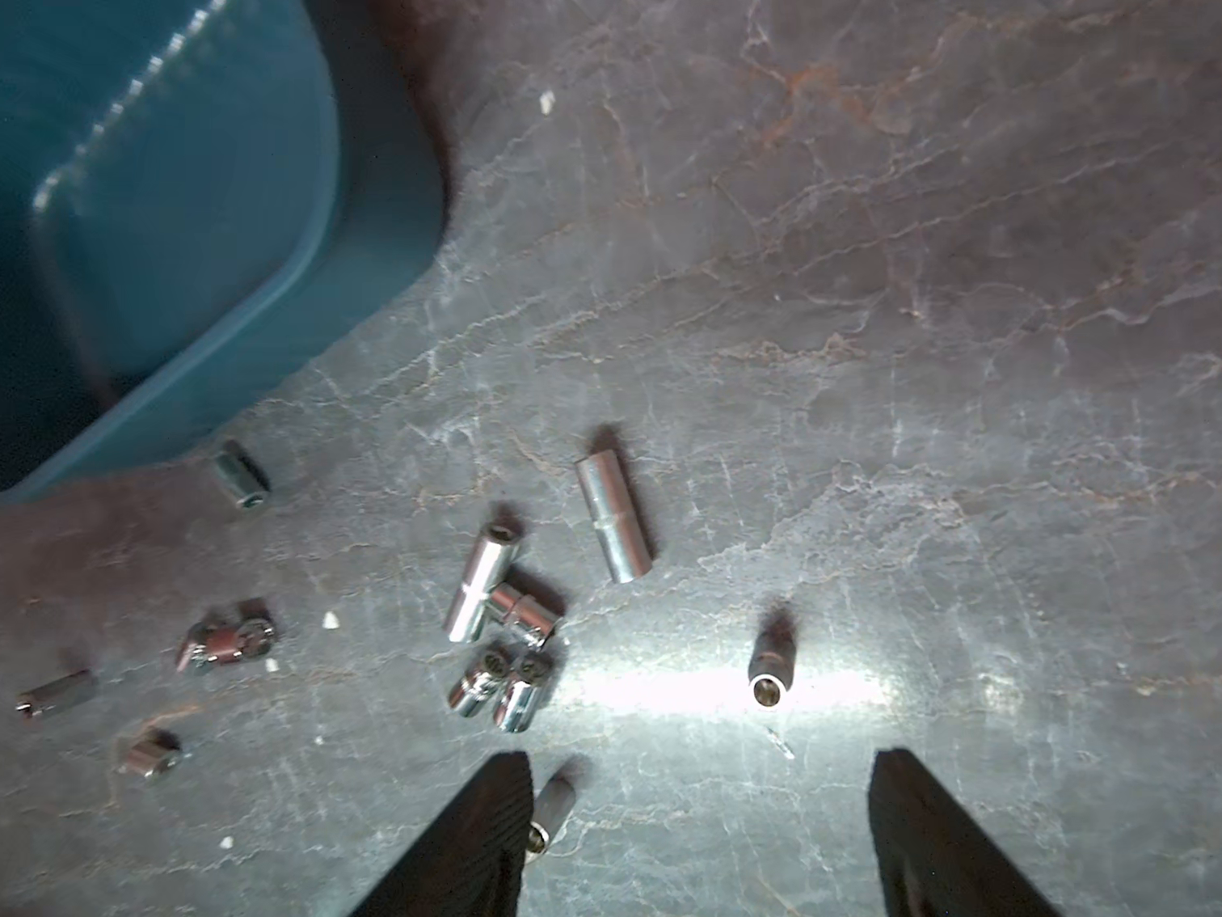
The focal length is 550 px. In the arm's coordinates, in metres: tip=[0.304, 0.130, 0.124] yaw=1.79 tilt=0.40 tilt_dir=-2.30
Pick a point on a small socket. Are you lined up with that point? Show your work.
Small socket: pixel (553, 812)
Where the gripper would land: (770, 569)
Error right in the image ≈ -0.090 m
Error up in the image ≈ -0.107 m
Image right, in the arm's axes = (cos(yaw), sin(yaw)) = (cos(1.79), sin(1.79)) = (-0.217, 0.976)
Image up, in the arm's axes = (-sin(yaw), cos(yaw)) = (-0.976, -0.217)
Move = error right * image right + error up * image up = -0.090 * (-0.217, 0.976) + (-0.107) * (-0.976, -0.217) = (0.124, -0.065) m
Target = tip + move = (0.304, 0.130) + (0.124, -0.065) = (0.428, 0.065) m
Distance to move = sqrt(0.124^2 + (-0.065)^2) = 0.140 m
Lined up (within 0.02 m)? 0.140 >= 0.02, so no
